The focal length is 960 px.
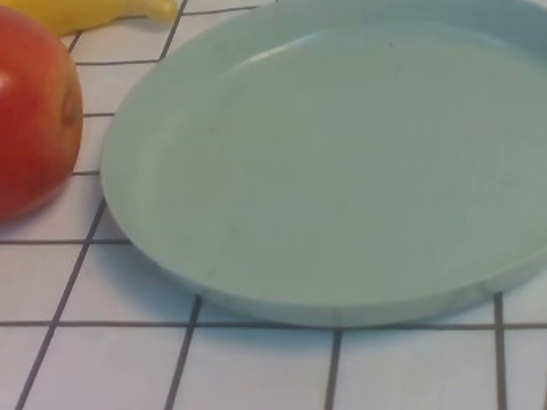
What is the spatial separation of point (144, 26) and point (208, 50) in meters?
0.08

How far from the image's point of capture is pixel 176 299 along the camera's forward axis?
33.0 cm

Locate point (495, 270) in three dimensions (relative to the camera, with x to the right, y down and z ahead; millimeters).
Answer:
(65, 19, 287)

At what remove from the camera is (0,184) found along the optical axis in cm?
33.3

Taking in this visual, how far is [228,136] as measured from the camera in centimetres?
39.1

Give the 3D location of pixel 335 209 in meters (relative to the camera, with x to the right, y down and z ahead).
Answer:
(0.022, 0.002, 0.346)

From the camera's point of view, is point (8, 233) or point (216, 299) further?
point (8, 233)

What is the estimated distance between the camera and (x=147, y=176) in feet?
1.22

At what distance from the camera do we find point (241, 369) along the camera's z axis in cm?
30.1

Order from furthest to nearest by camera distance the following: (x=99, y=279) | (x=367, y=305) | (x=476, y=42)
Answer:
(x=476, y=42) → (x=99, y=279) → (x=367, y=305)

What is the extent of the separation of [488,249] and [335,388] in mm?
71

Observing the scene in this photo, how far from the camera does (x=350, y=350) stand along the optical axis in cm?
30.0

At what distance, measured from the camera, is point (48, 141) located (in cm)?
34.2

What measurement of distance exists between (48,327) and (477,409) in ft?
0.48

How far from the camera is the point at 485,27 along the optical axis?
40.6cm

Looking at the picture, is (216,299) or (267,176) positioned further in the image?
(267,176)

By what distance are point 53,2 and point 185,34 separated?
6.4 cm

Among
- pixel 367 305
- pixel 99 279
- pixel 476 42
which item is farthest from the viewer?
pixel 476 42

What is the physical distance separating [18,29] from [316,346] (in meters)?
0.15

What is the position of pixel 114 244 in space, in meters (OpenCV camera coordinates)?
(-0.059, 0.015, 0.358)

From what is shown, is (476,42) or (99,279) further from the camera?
(476,42)

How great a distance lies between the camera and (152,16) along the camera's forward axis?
0.47 metres

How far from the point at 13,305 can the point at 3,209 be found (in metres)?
0.04
